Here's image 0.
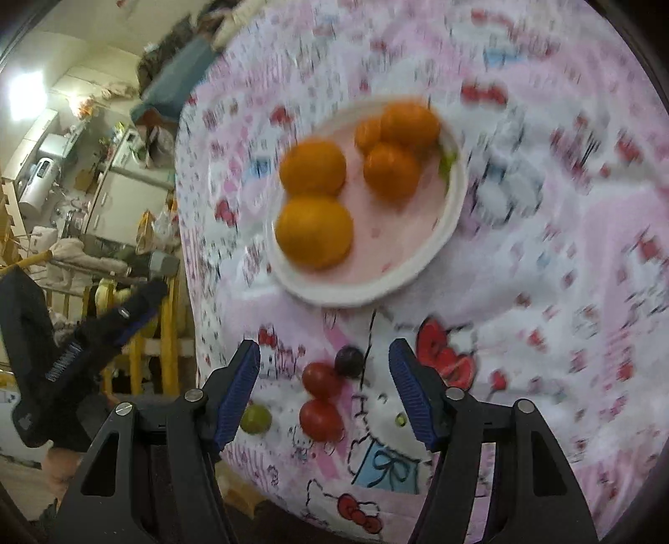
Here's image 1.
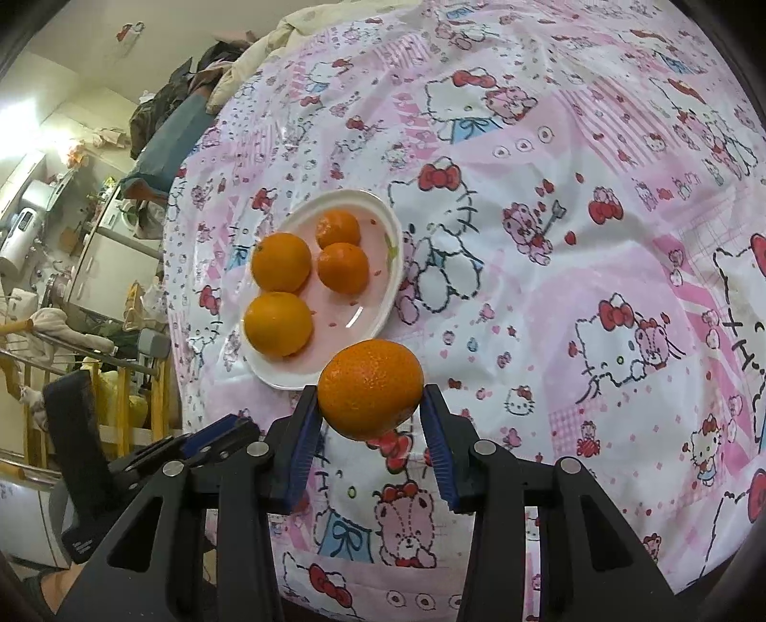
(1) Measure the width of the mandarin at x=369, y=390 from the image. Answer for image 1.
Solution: That'd be about 0.044 m.
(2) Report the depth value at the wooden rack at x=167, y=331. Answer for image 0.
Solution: About 1.286 m from the camera.
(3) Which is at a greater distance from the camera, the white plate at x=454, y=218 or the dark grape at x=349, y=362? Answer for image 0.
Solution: The dark grape is the farther one.
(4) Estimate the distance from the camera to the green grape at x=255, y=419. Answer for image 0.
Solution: 0.214 m or so.
